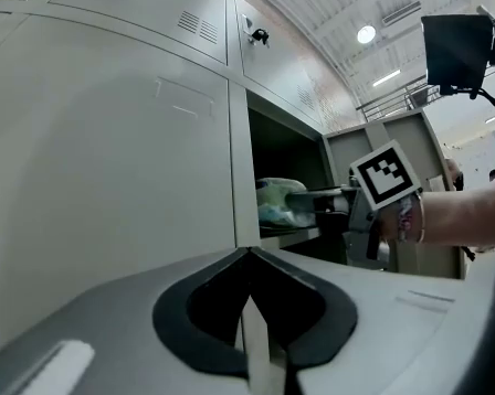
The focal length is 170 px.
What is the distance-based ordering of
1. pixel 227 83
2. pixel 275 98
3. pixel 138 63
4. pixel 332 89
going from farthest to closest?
pixel 332 89
pixel 275 98
pixel 227 83
pixel 138 63

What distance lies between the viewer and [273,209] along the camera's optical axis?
0.291m

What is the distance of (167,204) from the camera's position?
0.379 ft

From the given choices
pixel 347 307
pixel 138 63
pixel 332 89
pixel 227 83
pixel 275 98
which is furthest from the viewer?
pixel 332 89

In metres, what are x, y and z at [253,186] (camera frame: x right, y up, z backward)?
(0.006, 0.011, -0.177)

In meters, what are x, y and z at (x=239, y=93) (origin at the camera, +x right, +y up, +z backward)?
(-0.011, 0.135, -0.192)

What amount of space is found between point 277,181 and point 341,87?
4573mm

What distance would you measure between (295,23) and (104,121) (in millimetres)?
4785

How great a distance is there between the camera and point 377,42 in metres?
2.808

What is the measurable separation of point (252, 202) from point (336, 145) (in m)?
0.304

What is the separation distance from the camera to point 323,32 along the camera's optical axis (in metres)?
2.803

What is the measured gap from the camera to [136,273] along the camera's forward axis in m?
0.093

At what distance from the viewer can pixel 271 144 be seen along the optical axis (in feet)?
1.166

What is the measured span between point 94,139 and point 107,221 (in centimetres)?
5.7

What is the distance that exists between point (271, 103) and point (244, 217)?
19.2cm

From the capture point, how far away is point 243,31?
24.5cm

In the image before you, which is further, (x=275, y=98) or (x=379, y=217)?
(x=275, y=98)

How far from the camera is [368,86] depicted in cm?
407.1

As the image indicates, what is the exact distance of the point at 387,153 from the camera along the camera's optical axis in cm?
16.4

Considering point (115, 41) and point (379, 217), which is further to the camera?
point (379, 217)

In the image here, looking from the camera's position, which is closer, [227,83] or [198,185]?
[198,185]

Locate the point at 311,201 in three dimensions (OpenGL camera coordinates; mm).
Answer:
(98, -7, -247)

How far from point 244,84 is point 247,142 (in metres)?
0.101
